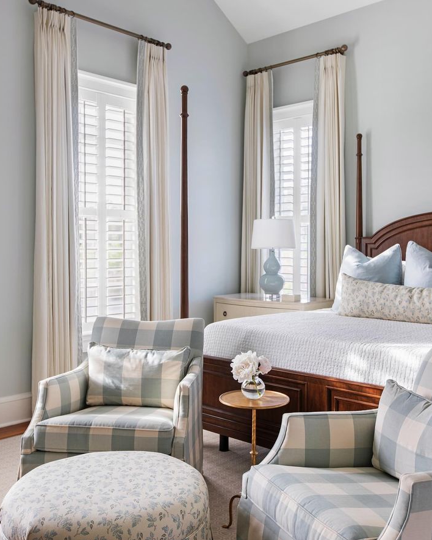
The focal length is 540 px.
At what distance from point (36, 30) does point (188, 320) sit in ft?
7.27

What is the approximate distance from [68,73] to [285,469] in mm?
3026

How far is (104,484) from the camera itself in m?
1.63

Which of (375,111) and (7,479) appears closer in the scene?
(7,479)

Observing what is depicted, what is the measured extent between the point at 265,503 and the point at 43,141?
2771mm

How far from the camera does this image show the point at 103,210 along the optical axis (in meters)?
4.06

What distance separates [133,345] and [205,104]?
9.11 ft

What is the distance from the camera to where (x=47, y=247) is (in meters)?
3.61

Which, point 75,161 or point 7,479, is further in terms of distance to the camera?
point 75,161

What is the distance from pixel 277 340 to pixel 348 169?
7.30ft

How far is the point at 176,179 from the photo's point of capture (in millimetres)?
4525

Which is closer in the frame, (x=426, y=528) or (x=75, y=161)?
(x=426, y=528)

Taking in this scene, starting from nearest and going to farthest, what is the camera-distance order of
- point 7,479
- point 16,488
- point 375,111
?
point 16,488
point 7,479
point 375,111

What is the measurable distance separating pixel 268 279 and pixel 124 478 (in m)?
3.03

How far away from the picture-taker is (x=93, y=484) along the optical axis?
1636 mm

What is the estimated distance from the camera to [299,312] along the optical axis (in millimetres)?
3559

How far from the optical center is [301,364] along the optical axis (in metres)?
2.64

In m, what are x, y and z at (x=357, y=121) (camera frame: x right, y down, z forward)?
(1.15, -1.20, 4.41)

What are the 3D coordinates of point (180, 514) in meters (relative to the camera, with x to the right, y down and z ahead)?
(-0.10, 0.70, 1.56)

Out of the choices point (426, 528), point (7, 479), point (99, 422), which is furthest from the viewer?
point (7, 479)

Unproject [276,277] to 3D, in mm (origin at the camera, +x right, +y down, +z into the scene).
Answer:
(507, 62, 4577)

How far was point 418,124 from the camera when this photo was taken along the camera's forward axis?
159 inches

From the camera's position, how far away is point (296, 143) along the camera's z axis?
4.84 metres
